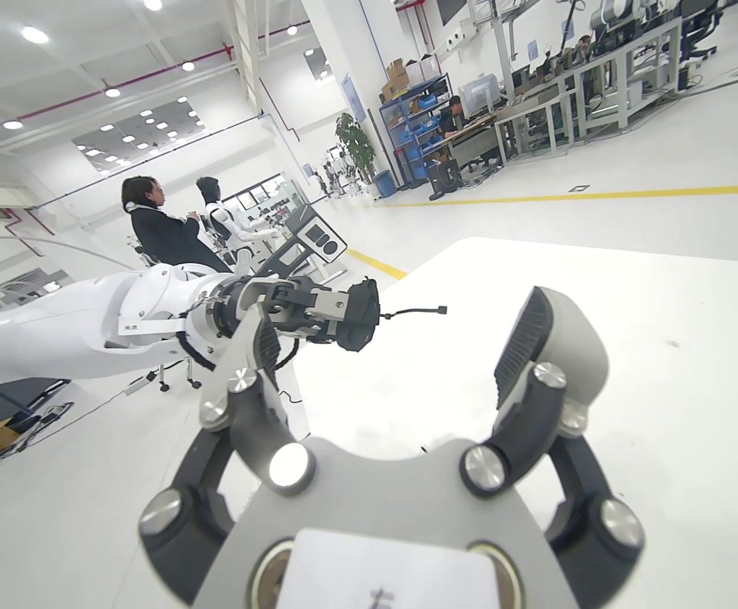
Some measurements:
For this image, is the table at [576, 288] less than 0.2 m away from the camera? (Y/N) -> N
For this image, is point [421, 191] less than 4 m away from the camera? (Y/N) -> N
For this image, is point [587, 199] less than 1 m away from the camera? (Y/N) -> N
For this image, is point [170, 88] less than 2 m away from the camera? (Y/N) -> N
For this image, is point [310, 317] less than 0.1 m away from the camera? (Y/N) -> N
